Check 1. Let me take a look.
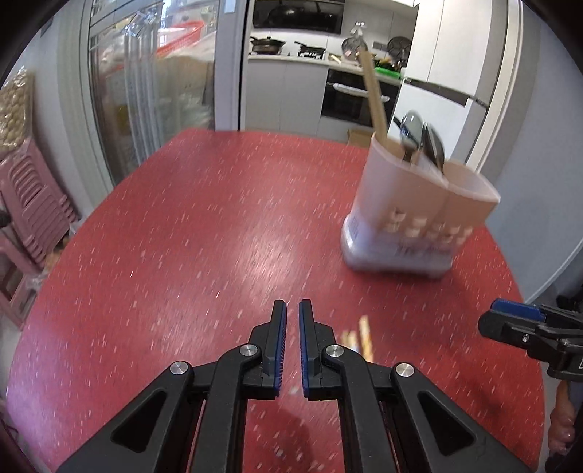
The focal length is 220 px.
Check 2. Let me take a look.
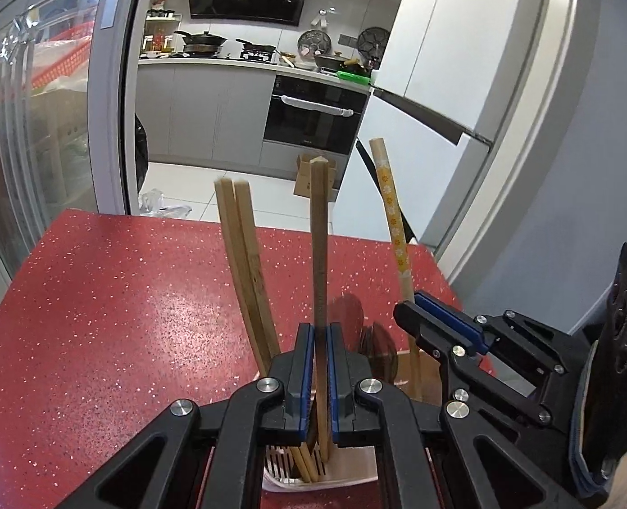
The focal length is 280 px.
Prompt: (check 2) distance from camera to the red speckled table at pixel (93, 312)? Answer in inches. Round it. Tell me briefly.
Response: 9 inches, roughly.

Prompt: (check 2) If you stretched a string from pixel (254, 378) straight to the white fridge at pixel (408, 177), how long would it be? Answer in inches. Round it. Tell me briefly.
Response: approx 25 inches

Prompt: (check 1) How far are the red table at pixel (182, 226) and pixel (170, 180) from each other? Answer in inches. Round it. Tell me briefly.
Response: Around 6 inches.

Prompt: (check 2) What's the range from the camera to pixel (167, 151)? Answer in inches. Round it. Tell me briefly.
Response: Looks like 66 inches.

